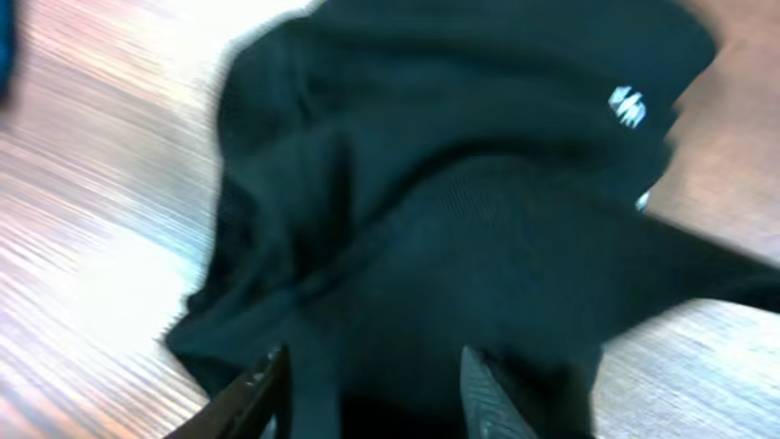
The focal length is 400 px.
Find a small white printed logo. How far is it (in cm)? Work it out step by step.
Pixel: (627, 105)
Edges: (614, 91), (641, 119)
Span in the image = sqrt((641 - 614)^2 + (119 - 91)^2) = 39 px
True span: about 1.4 cm
Depth = focal length * true span / span in the image = 400 * 1.4 / 39 = 14.4 cm
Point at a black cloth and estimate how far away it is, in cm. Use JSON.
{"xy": [440, 171], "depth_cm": 16.0}
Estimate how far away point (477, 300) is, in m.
0.172
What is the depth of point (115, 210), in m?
0.254
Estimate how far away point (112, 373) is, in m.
0.268
